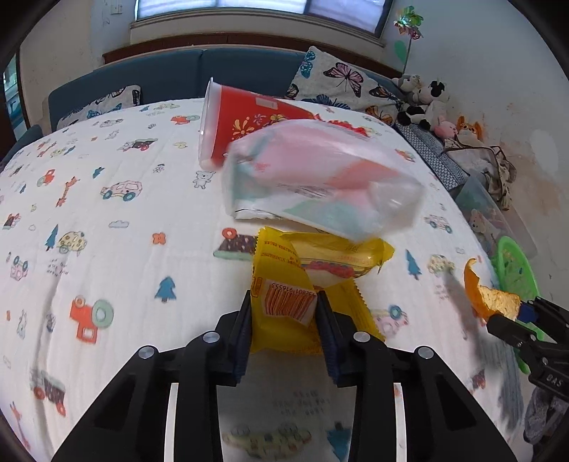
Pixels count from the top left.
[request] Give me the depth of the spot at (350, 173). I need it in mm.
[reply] roughly 118mm
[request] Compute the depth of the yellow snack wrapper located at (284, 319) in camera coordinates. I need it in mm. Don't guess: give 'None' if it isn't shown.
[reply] roughly 107mm
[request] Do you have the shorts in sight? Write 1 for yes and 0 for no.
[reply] 0
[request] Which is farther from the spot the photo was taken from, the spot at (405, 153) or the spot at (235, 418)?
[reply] the spot at (405, 153)
